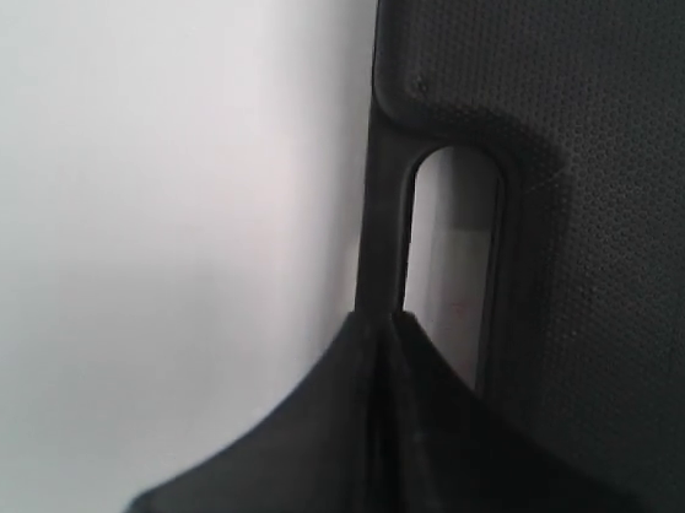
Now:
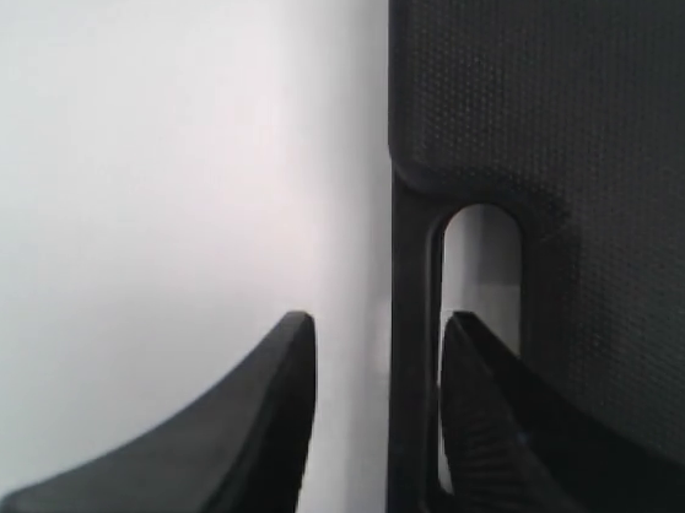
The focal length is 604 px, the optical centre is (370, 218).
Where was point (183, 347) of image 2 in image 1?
out of view
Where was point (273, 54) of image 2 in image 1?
out of view
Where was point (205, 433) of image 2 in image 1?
on the gripper
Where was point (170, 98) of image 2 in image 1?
out of view
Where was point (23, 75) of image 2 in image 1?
out of view
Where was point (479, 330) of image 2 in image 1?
on the gripper
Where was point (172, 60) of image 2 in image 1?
out of view
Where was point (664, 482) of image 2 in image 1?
on the gripper
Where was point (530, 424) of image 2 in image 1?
on the gripper
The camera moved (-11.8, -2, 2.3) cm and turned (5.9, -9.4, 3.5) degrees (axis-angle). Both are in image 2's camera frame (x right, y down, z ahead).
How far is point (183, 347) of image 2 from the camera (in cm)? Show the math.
Same point in image 1: out of view, so can't triangulate
Depth ≈ 22.5 cm
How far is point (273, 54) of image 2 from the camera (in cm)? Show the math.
Same point in image 1: out of view, so can't triangulate
Depth ≈ 21.3 cm
